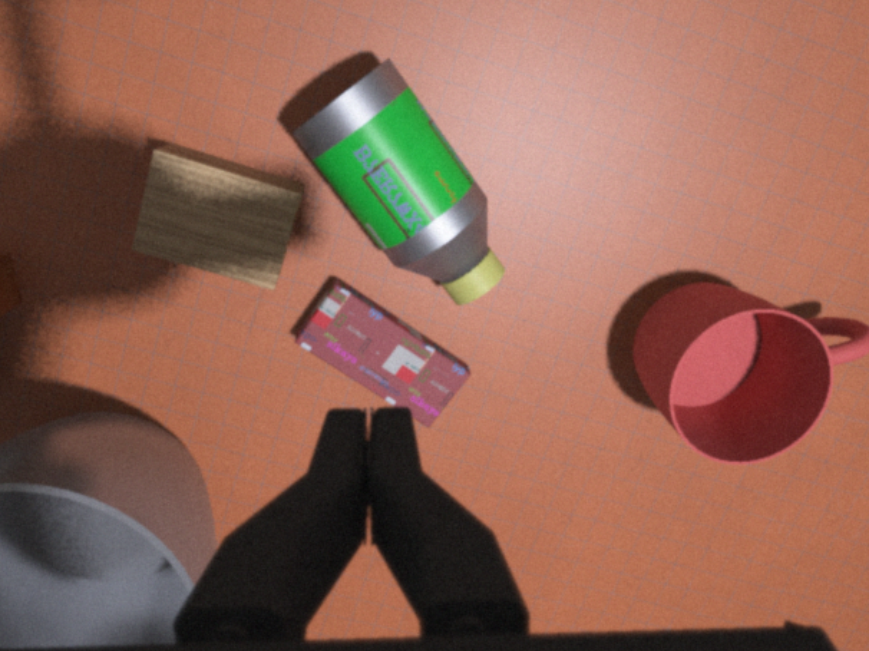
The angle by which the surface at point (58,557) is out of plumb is 89°.
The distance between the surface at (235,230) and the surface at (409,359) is 112 millimeters.
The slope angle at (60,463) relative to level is 86°.
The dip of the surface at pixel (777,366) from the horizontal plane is 85°.
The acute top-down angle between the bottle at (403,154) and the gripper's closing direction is 55°.
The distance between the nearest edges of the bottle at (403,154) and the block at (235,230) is 13 millimeters.
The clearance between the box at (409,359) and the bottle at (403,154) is 28 millimeters.
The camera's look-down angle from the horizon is 71°.
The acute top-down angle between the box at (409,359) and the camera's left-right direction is 37°.
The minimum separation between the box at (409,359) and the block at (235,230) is 25 millimeters.
